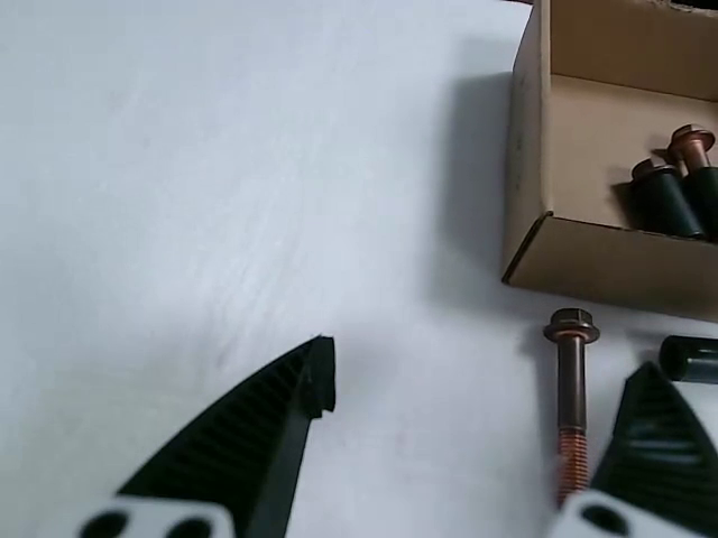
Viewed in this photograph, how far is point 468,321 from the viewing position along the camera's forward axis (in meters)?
0.21

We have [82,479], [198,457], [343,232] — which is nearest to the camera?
[198,457]

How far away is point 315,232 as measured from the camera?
22.7 cm

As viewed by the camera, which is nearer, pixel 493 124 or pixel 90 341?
pixel 90 341

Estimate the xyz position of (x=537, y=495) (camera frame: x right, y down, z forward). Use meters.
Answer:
(0.061, 0.078, 0.174)

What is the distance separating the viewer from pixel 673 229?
0.22 m

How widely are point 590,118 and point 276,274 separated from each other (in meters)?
0.19

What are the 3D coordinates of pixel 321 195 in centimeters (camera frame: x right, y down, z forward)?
(-1.8, -3.4, 23.9)

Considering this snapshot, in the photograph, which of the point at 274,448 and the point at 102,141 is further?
the point at 102,141

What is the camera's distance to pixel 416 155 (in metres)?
0.26

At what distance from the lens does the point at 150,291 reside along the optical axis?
20.7 centimetres

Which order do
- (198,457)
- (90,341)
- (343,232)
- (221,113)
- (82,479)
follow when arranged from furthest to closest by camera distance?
(221,113)
(343,232)
(90,341)
(82,479)
(198,457)

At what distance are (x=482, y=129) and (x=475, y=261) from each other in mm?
85

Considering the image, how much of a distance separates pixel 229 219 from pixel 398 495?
13.5 centimetres

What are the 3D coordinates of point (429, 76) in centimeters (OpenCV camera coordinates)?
(4.0, -10.9, 28.9)

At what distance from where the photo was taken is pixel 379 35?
0.31 metres

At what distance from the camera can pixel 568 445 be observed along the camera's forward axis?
0.577 feet

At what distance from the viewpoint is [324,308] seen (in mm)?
207

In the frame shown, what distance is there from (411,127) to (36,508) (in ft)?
0.74

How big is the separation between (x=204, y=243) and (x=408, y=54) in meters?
0.17

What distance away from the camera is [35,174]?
9.27 inches

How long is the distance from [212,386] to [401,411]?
70 millimetres

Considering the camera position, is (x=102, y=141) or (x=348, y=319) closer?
(x=348, y=319)
